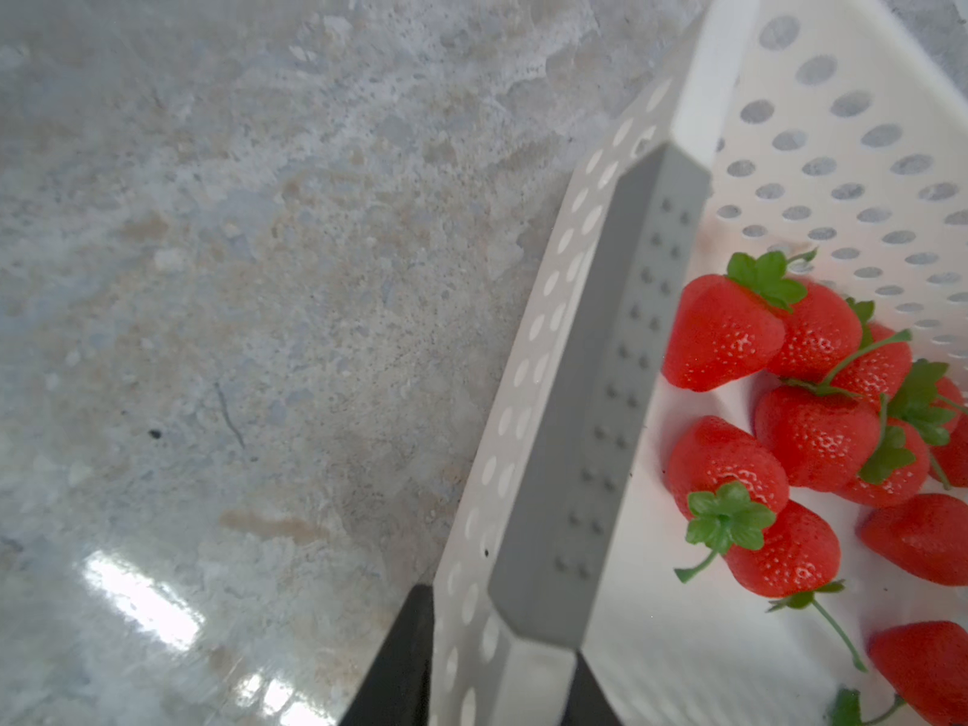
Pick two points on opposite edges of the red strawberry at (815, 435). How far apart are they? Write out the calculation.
Physical size ≈ 3.4 cm
Opposite edges: (806, 486), (822, 396)
Apparent size = √((822 − 806)² + (486 − 396)²) = 91 px
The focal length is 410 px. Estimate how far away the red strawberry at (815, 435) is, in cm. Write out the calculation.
Depth = focal length × physical size / apparent size = 410 × 3.4 / 91 = 15.3 cm
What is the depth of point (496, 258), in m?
0.151
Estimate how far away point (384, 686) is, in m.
0.065
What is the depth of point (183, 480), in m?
0.115
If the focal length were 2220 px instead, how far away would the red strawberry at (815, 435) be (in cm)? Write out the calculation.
Depth = focal length × physical size / apparent size = 2220 × 3.4 / 91 = 82.9 cm
